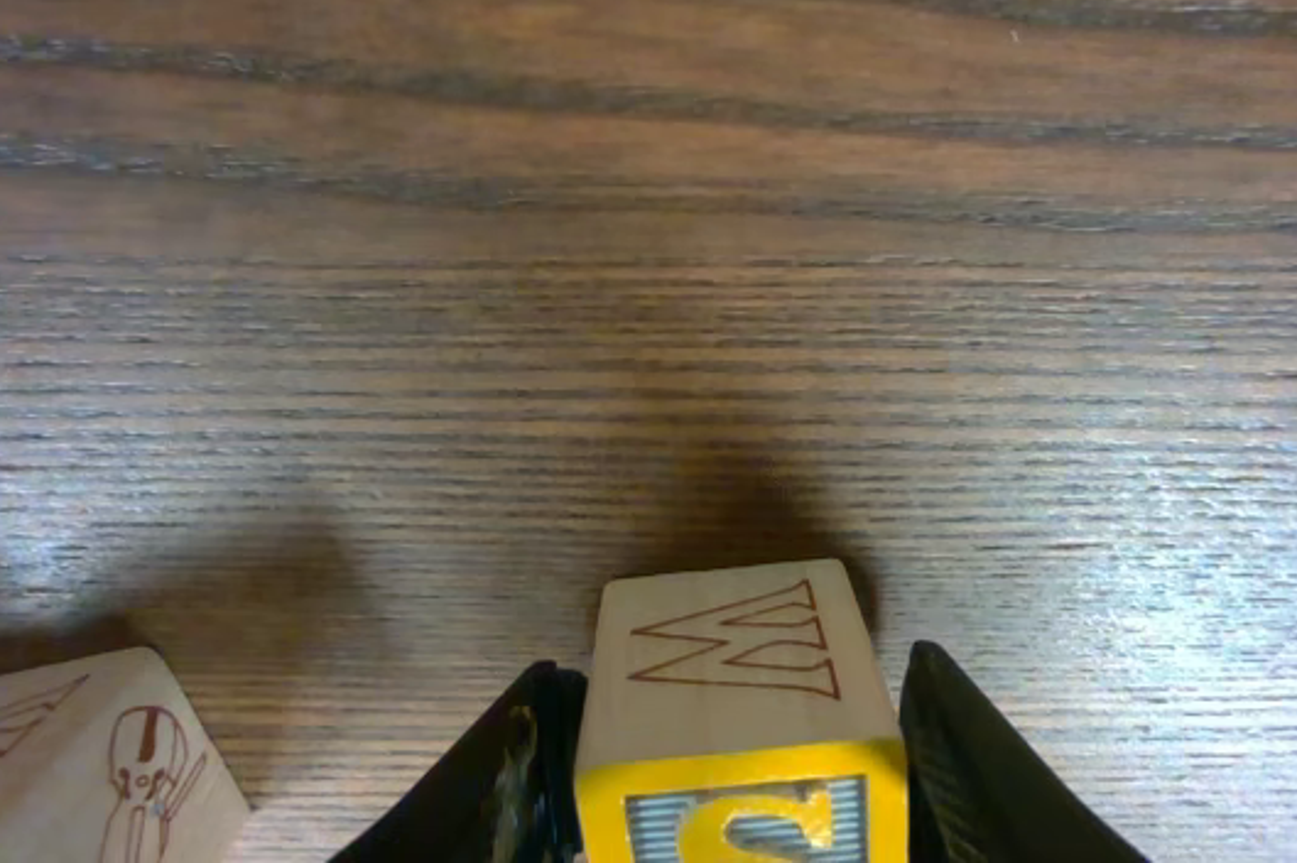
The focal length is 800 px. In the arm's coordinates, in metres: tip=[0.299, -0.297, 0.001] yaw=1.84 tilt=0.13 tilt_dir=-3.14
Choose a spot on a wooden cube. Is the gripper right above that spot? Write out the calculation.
Wooden cube: pixel (739, 748)
Where the gripper would land: (706, 703)
Error right in the image ≈ 0.003 m
Error up in the image ≈ 0.011 m (as if seen from straight overhead; perspective puts the point's pixel below the landing spot)
Image right, in the arm's axes = (cos(yaw), sin(yaw)) = (cos(1.84), sin(1.84)) = (-0.266, 0.964)
Image up, in the arm's axes = (-sin(yaw), cos(yaw)) = (-0.964, -0.266)
Move = error right × image right + error up × image up = 0.003 × (-0.266, 0.964) + 0.011 × (-0.964, -0.266) = (-0.011, 0.000) m
Goal = tip + move = (0.299, -0.297) + (-0.011, 0.000) = (0.288, -0.297) m
Distance to move = √((-0.011)² + 0.000²) = 0.011 m
Lined up (within 0.02 m)? 0.011 < 0.02, so yes
